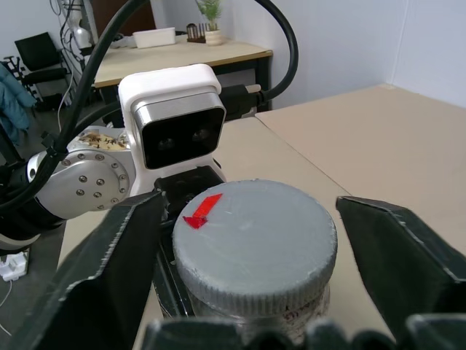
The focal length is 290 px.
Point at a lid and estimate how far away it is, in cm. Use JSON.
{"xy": [259, 255], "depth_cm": 7.9}
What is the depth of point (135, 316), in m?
0.070
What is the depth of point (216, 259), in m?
0.080
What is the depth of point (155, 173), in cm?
15.9
